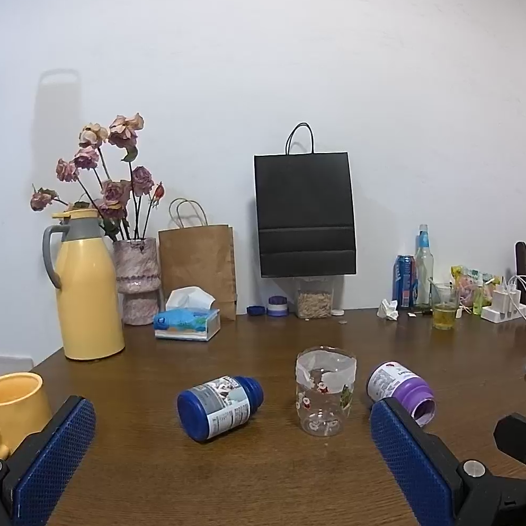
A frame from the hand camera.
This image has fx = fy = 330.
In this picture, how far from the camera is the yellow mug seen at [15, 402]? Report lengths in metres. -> It's roughly 0.292 metres from the lens.
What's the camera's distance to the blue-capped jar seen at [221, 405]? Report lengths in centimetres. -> I'd estimate 34.9 centimetres.
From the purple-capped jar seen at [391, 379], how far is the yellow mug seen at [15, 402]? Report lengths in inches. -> Straight line: 17.5 inches.
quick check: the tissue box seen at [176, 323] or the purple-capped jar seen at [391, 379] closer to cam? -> the purple-capped jar
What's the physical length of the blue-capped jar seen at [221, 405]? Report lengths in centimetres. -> I'd say 10.5 centimetres.
